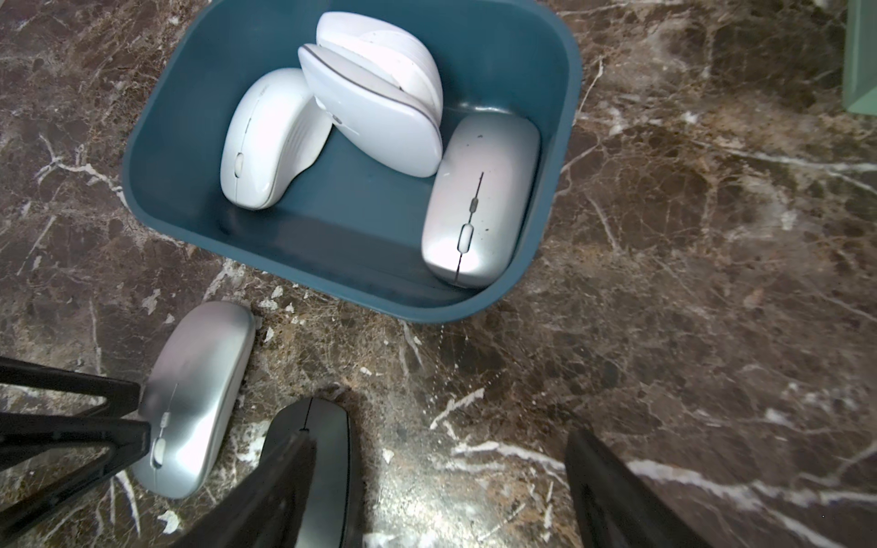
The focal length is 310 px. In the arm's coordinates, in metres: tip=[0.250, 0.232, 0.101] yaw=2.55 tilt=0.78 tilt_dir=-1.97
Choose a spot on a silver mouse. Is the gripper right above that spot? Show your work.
Silver mouse: at (190, 392)
Where the gripper would land: (465, 415)
Gap right in the image: about -0.167 m
Gap up in the image: about 0.010 m
Image right, in the arm's axes = (cos(yaw), sin(yaw)) = (cos(2.55), sin(2.55)) = (-0.830, 0.558)
Image up, in the arm's axes = (-sin(yaw), cos(yaw)) = (-0.558, -0.830)
Move = gap right * image right + gap up * image up = -0.167 * (-0.830, 0.558) + 0.010 * (-0.558, -0.830) = (0.133, -0.101) m
Goal = tip + move = (0.250, 0.232) + (0.133, -0.101) = (0.383, 0.131) m
Length of the move = sqrt(0.133^2 + (-0.101)^2) = 0.167 m
Lined up (within 0.02 m)? 0.167 >= 0.02, so no
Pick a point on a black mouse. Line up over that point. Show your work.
Black mouse: at (333, 508)
Where the gripper would land: (465, 415)
Gap right in the image: about -0.067 m
Gap up in the image: about -0.040 m
Image right, in the arm's axes = (cos(yaw), sin(yaw)) = (cos(2.55), sin(2.55)) = (-0.830, 0.558)
Image up, in the arm's axes = (-sin(yaw), cos(yaw)) = (-0.558, -0.830)
Move = gap right * image right + gap up * image up = -0.067 * (-0.830, 0.558) + (-0.040) * (-0.558, -0.830) = (0.078, -0.004) m
Goal = tip + move = (0.250, 0.232) + (0.078, -0.004) = (0.328, 0.228) m
Length of the move = sqrt(0.078^2 + (-0.004)^2) = 0.078 m
Lined up to begin with (within 0.02 m)? 0.078 >= 0.02, so no
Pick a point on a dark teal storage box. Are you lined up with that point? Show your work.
Dark teal storage box: at (336, 238)
Where the gripper would land: (465, 415)
Gap right in the image: about -0.089 m
Gap up in the image: about 0.108 m
Image right, in the arm's axes = (cos(yaw), sin(yaw)) = (cos(2.55), sin(2.55)) = (-0.830, 0.558)
Image up, in the arm's axes = (-sin(yaw), cos(yaw)) = (-0.558, -0.830)
Move = gap right * image right + gap up * image up = -0.089 * (-0.830, 0.558) + 0.108 * (-0.558, -0.830) = (0.014, -0.139) m
Goal = tip + move = (0.250, 0.232) + (0.014, -0.139) = (0.264, 0.093) m
Length of the move = sqrt(0.014^2 + (-0.139)^2) = 0.140 m
Lined up (within 0.02 m)? 0.140 >= 0.02, so no
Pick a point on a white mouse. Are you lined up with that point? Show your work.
White mouse: at (278, 128)
Where the gripper would land: (465, 415)
Gap right in the image: about -0.120 m
Gap up in the image: about 0.172 m
Image right, in the arm's axes = (cos(yaw), sin(yaw)) = (cos(2.55), sin(2.55)) = (-0.830, 0.558)
Image up, in the arm's axes = (-sin(yaw), cos(yaw)) = (-0.558, -0.830)
Move = gap right * image right + gap up * image up = -0.120 * (-0.830, 0.558) + 0.172 * (-0.558, -0.830) = (0.004, -0.210) m
Goal = tip + move = (0.250, 0.232) + (0.004, -0.210) = (0.254, 0.022) m
Length of the move = sqrt(0.004^2 + (-0.210)^2) = 0.210 m
Lined up (within 0.02 m)? 0.210 >= 0.02, so no
